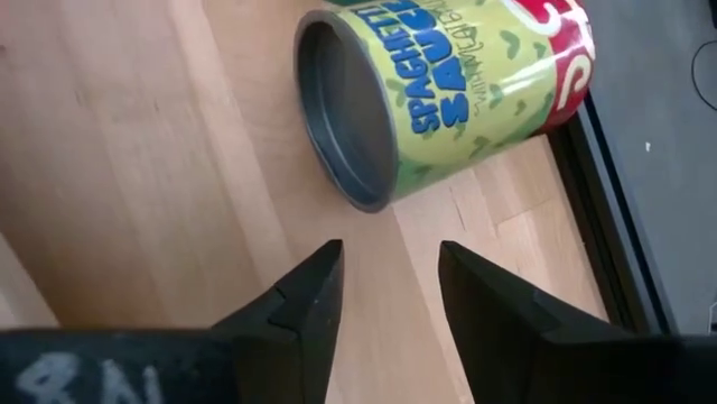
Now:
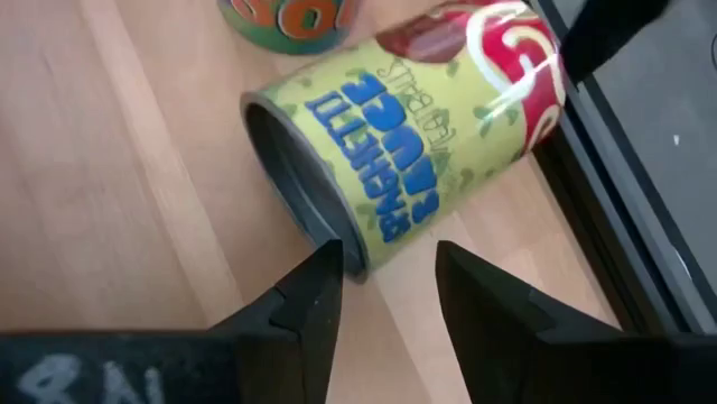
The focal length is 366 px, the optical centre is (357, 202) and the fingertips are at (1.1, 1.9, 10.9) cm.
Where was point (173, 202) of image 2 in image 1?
[220, 131]
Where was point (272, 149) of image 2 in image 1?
[312, 77]
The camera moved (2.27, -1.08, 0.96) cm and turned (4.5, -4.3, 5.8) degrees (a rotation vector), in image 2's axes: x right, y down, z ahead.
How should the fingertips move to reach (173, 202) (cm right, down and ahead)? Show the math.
Same point in image 1: (220, 131)
Lens distortion: small
Without the rotation = (220, 131) rotated by (-4.5, 4.3, -5.8) degrees = (247, 174)
Parallax in x = 247 - 173 = 74 px
Pixels from centre = 247 - 357 = -110 px
Depth = (focal length * move right - pixels from centre * move ahead) / parallax = (366 * 2.27 - (-110) * 0.96) / 74 = (830.82 - (-105.6)) / 74 = 936.42 / 74 = 12.7 cm
Right of the camera = (x - centre x) * depth / focal length = (173 - 357) * 12.7 / 366 = -6.4 cm
Down from the camera = (y - centre y) * depth / focal length = (202 - 202) * 12.7 / 366 = 0.0 cm
From the fingertips = (right, down, depth) - fingertips = (-6.4, 0.0, 12.7) - (1.1, 1.9, 10.9) = (-7.5, -1.9, 1.8) cm
Between the fingers? no
